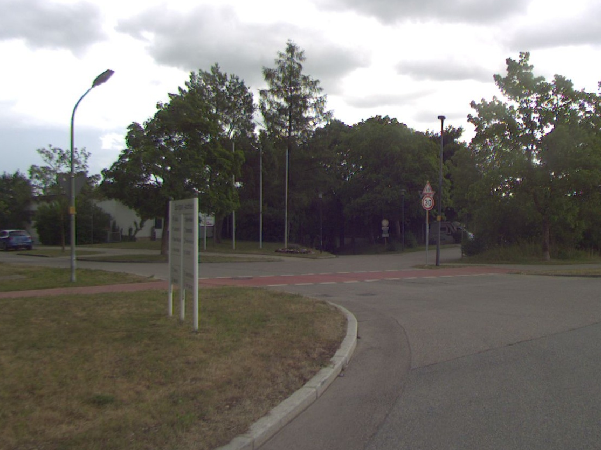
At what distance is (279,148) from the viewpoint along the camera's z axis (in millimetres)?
45211

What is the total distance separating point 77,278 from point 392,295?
1030 cm

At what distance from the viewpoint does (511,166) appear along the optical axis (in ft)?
91.1

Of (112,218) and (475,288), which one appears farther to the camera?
(112,218)

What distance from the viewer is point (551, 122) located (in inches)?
1001

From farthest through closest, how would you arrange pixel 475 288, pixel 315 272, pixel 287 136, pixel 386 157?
pixel 386 157 → pixel 287 136 → pixel 315 272 → pixel 475 288

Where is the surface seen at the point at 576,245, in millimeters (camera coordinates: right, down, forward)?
(14338, 1027, 26489)

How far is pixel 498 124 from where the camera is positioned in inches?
1019

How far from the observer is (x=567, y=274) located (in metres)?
16.5

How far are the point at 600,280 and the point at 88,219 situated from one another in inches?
1638

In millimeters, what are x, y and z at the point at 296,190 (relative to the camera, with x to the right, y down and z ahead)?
(-196, -2470, 40276)

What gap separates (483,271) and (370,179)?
30.9 metres

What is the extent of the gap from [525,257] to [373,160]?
24.5 meters

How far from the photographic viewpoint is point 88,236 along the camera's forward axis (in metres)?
46.7

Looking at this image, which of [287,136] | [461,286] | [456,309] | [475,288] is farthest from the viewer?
[287,136]

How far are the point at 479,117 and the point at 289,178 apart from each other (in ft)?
66.2

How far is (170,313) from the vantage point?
8.72 meters

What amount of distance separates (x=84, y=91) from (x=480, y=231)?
66.6ft

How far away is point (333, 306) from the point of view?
944cm

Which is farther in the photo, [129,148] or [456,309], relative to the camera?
[129,148]

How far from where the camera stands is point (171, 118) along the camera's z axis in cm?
2821

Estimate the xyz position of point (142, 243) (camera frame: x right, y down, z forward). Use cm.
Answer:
(-1153, 130, 4084)
